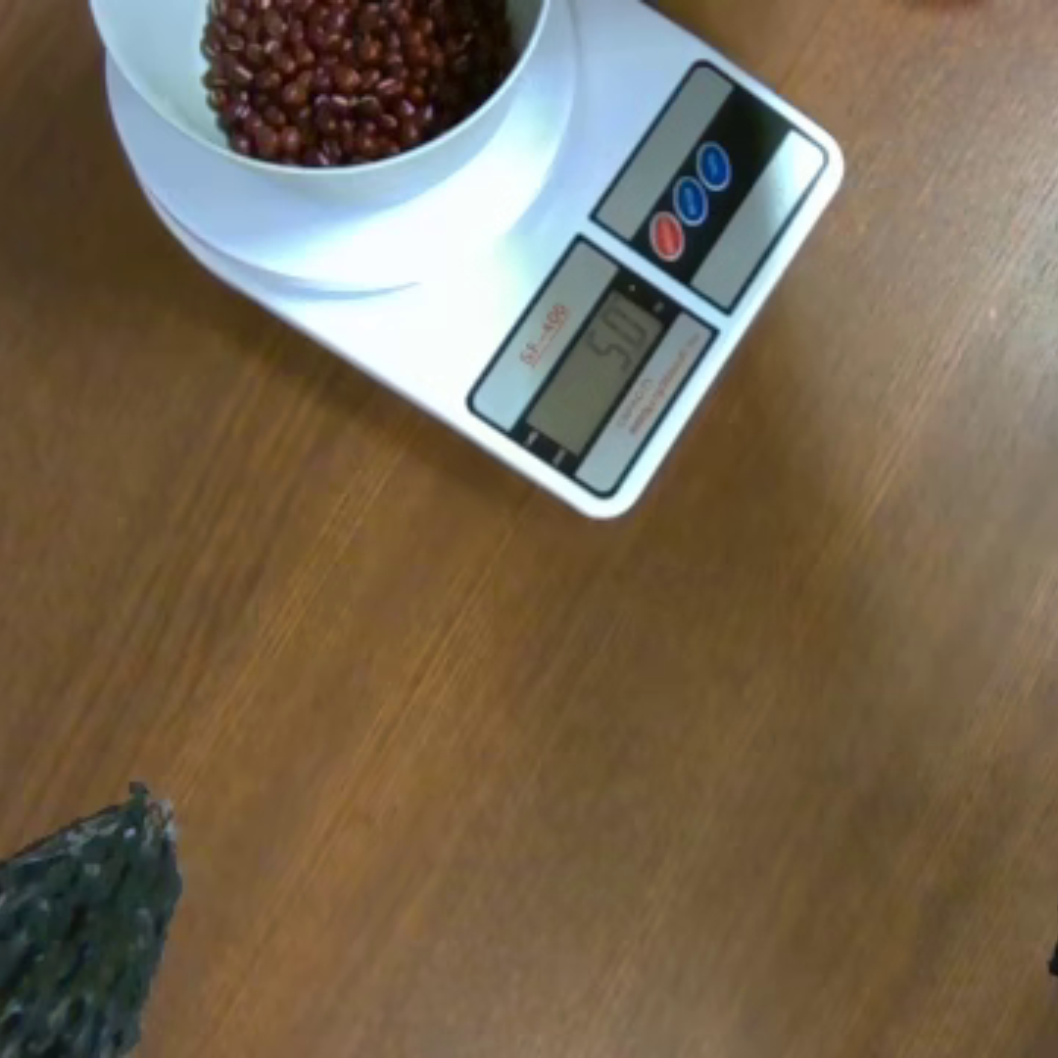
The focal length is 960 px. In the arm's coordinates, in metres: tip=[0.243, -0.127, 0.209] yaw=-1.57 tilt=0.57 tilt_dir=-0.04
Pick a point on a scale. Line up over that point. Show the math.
Scale: pixel (650, 324)
Spot straight below the gripper: (614, 711)
Error right in the image: about 0.010 m
Error up in the image: about 0.125 m
Image right, in the arm's axes = (cos(yaw), sin(yaw)) = (cos(-1.57), sin(-1.57)) = (0.001, -1.000)
Image up, in the arm's axes = (-sin(yaw), cos(yaw)) = (1.000, 0.001)
Move = error right * image right + error up * image up = 0.010 * (0.001, -1.000) + 0.125 * (1.000, 0.001) = (0.125, -0.010) m
Target = tip + move = (0.243, -0.127) + (0.125, -0.010) = (0.368, -0.137) m
Distance to move = sqrt(0.125^2 + (-0.010)^2) = 0.125 m
Already lined up (within 0.02 m)? 0.125 >= 0.02, so no
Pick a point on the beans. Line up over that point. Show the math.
Beans: pixel (357, 60)
Spot straight below the gripper: (614, 711)
Error right in the image: about -0.077 m
Error up in the image: about 0.187 m
Image right, in the arm's axes = (cos(yaw), sin(yaw)) = (cos(-1.57), sin(-1.57)) = (0.001, -1.000)
Image up, in the arm's axes = (-sin(yaw), cos(yaw)) = (1.000, 0.001)
Move = error right * image right + error up * image up = -0.077 * (0.001, -1.000) + 0.187 * (1.000, 0.001) = (0.187, 0.077) m
Target = tip + move = (0.243, -0.127) + (0.187, 0.077) = (0.430, -0.050) m
Distance to move = sqrt(0.187^2 + 0.077^2) = 0.202 m
Already lined up (within 0.02 m)? 0.202 >= 0.02, so no
